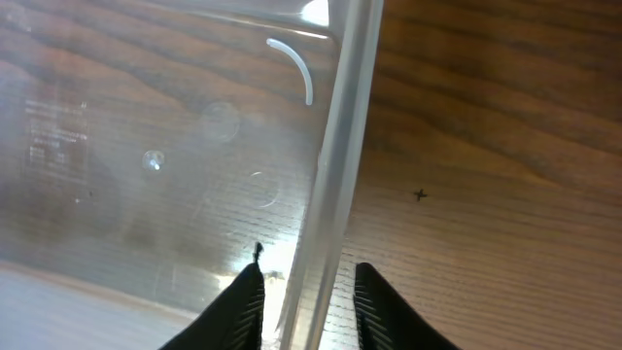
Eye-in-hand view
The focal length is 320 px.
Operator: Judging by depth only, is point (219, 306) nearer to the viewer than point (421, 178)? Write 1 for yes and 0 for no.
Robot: 1
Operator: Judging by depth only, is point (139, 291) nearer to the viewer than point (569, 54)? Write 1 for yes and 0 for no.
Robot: 0
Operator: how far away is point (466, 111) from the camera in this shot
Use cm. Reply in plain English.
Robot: Roughly 14.9 centimetres.
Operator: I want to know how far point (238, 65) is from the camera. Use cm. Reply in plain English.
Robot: 16.1 centimetres.
